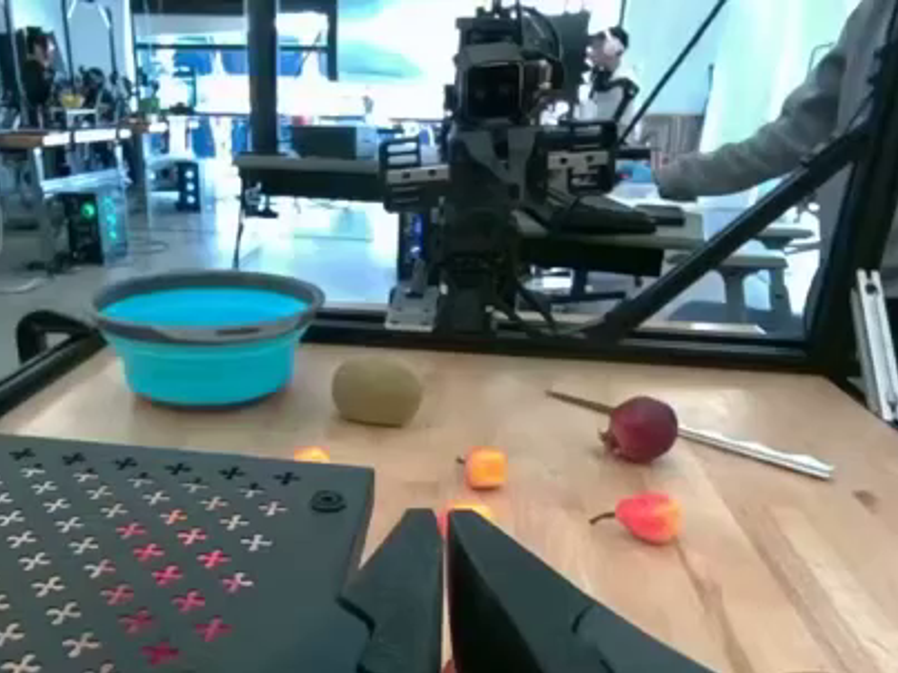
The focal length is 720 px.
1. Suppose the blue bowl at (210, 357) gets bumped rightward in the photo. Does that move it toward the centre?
yes
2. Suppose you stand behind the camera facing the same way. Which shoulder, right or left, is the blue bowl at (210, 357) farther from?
right
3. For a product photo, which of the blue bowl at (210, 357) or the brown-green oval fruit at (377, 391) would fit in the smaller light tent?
the brown-green oval fruit
